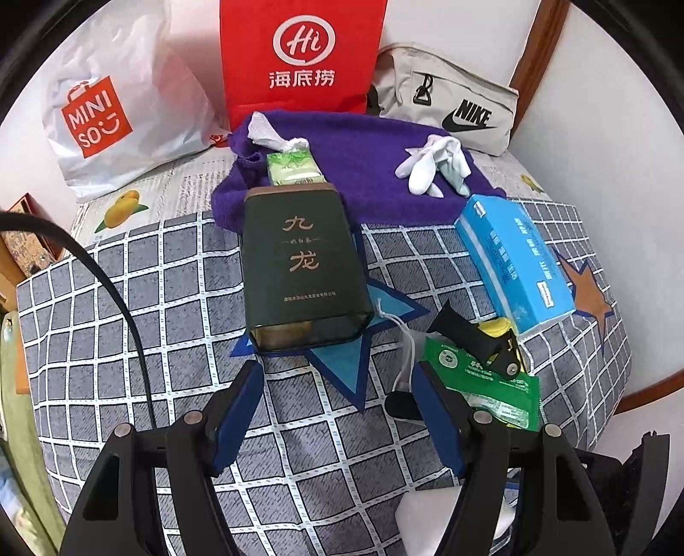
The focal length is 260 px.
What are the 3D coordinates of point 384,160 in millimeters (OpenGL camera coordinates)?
(66, 194, -332)

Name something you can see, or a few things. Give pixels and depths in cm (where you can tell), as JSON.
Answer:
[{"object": "white Miniso bag", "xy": [107, 115]}, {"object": "green tissue pack", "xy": [293, 169], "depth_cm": 25.3}, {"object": "green packet", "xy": [483, 385], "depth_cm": 17.4}, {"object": "dark green tin", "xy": [299, 265], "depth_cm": 16.3}, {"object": "blue tissue box", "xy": [513, 265], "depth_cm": 20.8}, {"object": "red bag", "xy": [299, 55]}]

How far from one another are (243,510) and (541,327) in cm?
30.8

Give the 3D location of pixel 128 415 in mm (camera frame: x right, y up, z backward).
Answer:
(-172, -97, -149)

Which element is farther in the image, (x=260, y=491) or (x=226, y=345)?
(x=226, y=345)

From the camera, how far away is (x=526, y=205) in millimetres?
338

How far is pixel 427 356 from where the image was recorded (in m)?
0.19

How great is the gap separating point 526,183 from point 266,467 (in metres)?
0.63

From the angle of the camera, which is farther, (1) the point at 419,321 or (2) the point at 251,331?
(1) the point at 419,321

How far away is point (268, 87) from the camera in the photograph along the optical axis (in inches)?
11.09

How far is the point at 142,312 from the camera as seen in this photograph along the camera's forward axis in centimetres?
19.0

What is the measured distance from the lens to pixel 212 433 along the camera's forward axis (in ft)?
0.22

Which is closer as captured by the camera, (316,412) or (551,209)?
(316,412)

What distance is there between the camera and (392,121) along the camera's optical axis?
35.0 centimetres

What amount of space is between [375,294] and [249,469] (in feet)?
0.58

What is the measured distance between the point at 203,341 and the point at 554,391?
0.36 metres

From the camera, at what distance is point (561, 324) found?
0.24m

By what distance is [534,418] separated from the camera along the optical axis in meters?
0.16
